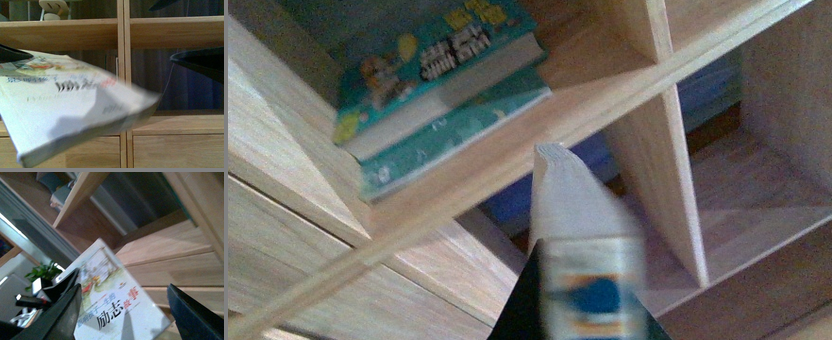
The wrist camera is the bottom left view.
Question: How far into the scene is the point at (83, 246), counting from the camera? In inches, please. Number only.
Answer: 31.8

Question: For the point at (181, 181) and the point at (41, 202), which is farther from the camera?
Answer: point at (41, 202)

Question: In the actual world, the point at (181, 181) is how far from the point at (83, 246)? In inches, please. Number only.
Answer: 24.7

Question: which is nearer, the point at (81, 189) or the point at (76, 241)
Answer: point at (81, 189)

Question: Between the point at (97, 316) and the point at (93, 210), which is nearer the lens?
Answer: point at (97, 316)

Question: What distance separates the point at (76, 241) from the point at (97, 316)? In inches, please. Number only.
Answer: 25.1

